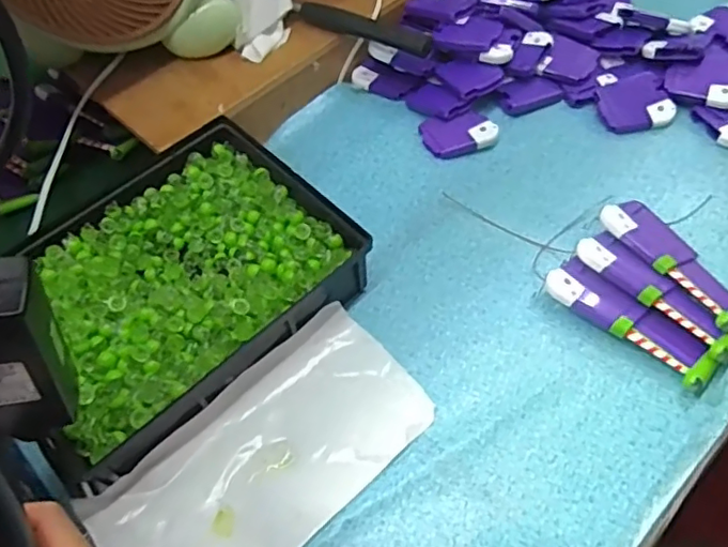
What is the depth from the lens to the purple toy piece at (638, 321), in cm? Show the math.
Edge pixels: (549, 270), (712, 378)
Physical size across the line of sight ≈ 13.8 cm
Apparent size = √((712 - 549)² + (378 - 270)²) = 196 px
Focal length ≈ 620 px
Depth = focal length × physical size / apparent size = 620 × 13.8 / 196 = 43.7 cm
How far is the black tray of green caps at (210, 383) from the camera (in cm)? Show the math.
Edge pixels: (47, 455), (354, 220)
Physical size across the line of sight ≈ 29.1 cm
Apparent size = √((354 - 47)² + (455 - 220)²) = 387 px
Depth = focal length × physical size / apparent size = 620 × 29.1 / 387 = 46.6 cm
